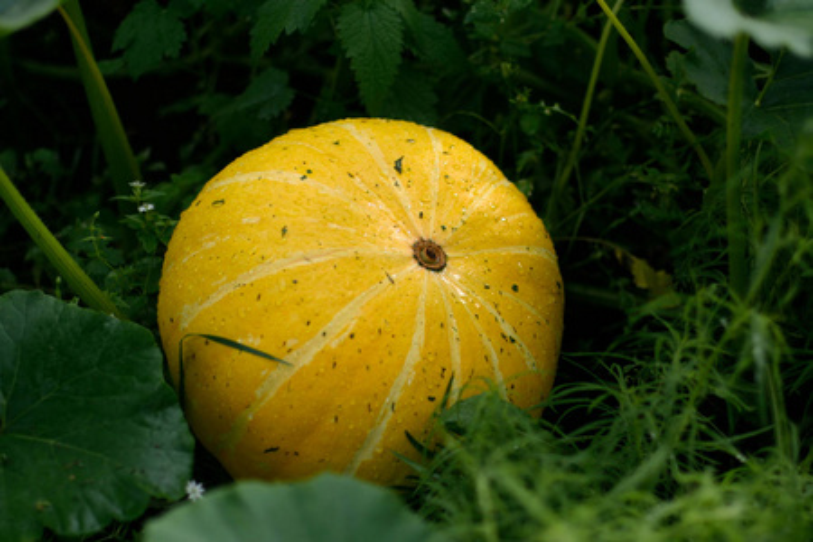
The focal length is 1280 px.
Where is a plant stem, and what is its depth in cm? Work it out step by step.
Position in the image: (736, 172)
Edges: (736, 295), (738, 35)
Size in pixels = sqrt((738 - 736)^2 + (295 - 35)^2) = 260 px
Actual size ≈ 19.8 cm
Depth = focal length * actual size / size in pixels = 1280 * 19.8 / 260 = 97.5 cm
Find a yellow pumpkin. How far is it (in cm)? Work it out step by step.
Position in the image: (355, 297)
Edges: (170, 365), (542, 228)
Size in pixels = sqrt((542 - 170)^2 + (365 - 228)^2) = 396 px
Actual size ≈ 31.6 cm
Depth = focal length * actual size / size in pixels = 1280 * 31.6 / 396 = 102.1 cm
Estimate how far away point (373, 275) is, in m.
1.008
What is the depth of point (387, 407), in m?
0.988
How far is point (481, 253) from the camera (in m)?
1.061
